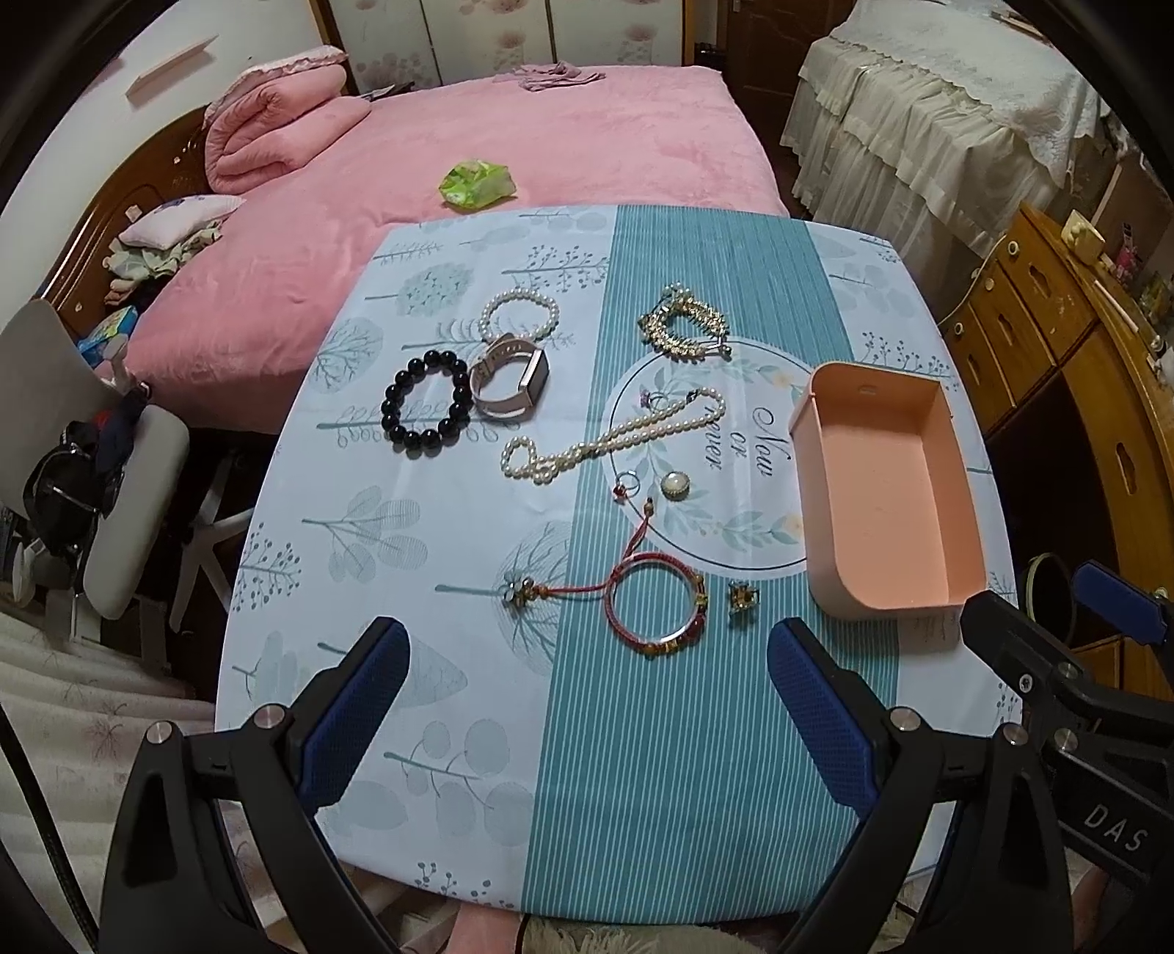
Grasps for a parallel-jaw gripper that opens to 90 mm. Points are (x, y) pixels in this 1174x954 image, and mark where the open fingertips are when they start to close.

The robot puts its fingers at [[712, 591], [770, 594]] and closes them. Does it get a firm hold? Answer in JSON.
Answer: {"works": true}

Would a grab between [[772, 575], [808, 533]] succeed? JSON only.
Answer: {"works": false, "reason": "misses"}

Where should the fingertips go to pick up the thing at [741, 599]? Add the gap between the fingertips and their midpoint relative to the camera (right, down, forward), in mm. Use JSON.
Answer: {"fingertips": [[710, 598], [771, 594]], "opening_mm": 40, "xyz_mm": [98, 61, 265]}

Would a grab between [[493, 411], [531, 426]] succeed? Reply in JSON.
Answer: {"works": false, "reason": "finger_hits_object"}

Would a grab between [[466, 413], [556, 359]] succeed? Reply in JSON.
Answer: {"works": true}

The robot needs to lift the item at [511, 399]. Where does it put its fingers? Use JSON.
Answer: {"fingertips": [[473, 417], [558, 364]]}

